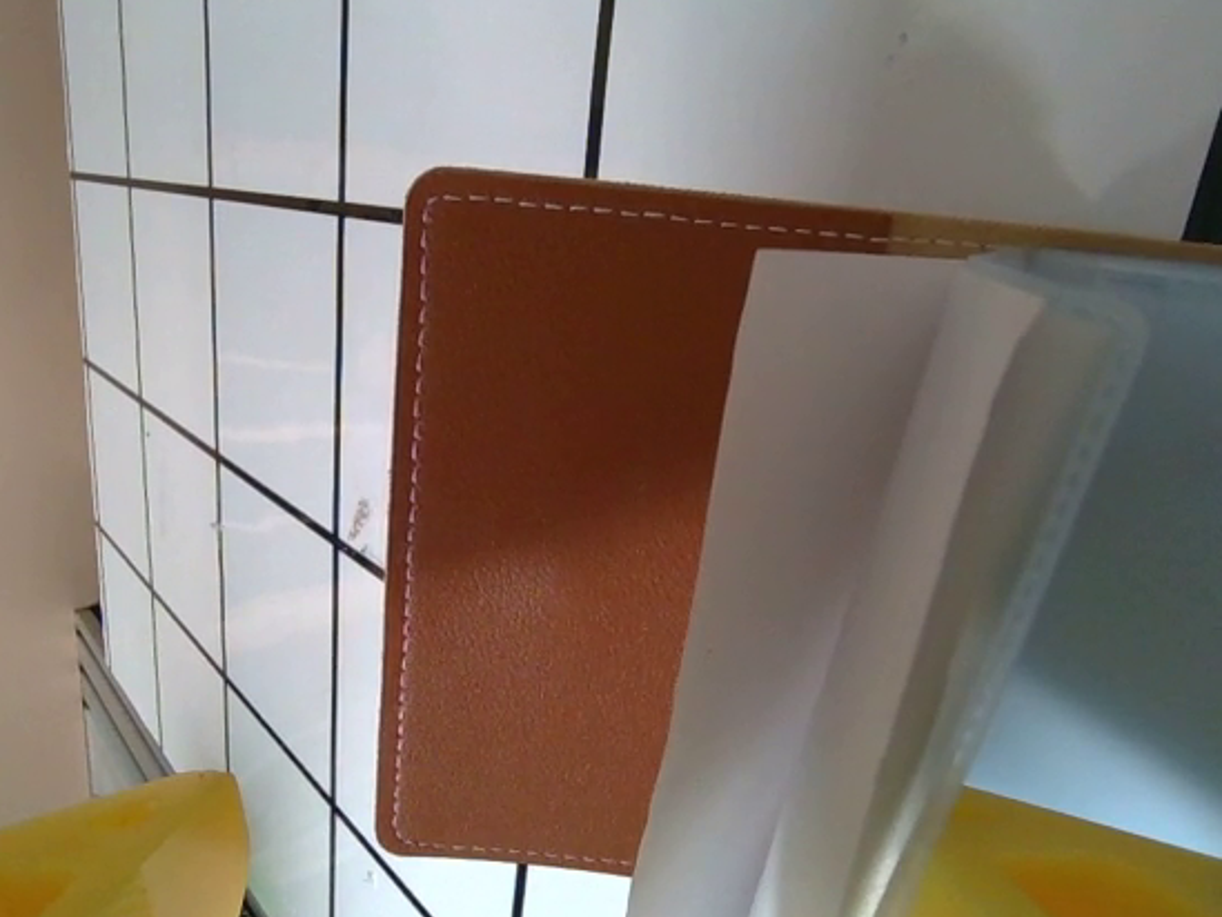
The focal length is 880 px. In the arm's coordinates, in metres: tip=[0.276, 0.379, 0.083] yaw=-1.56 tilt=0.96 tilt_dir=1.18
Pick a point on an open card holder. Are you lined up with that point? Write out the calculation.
Open card holder: pixel (553, 524)
Spot straight below the gripper: (883, 668)
Gap right in the picture ≈ -0.014 m
Gap up in the picture ≈ 0.027 m
Picture right, in the arm's axes = (cos(yaw), sin(yaw)) = (cos(-1.56), sin(-1.56)) = (0.011, -1.000)
Picture up, in the arm's axes = (-sin(yaw), cos(yaw)) = (1.000, 0.011)
Move = gap right · picture right + gap up · picture up = -0.014 · (0.011, -1.000) + 0.027 · (1.000, 0.011) = (0.027, 0.014) m
Goal = tip + move = (0.276, 0.379) + (0.027, 0.014) = (0.303, 0.393) m
Distance to move = √(0.027² + 0.014²) = 0.030 m
Lined up (within 0.02 m)? 0.030 ≥ 0.02, so no
